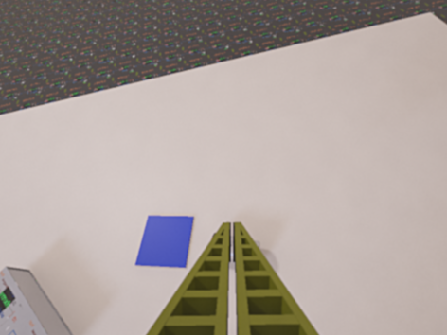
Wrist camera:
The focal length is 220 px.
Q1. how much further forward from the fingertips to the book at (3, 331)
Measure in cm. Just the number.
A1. 8.3

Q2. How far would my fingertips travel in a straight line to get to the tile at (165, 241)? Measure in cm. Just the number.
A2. 20.6

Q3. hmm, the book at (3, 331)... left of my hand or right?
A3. left

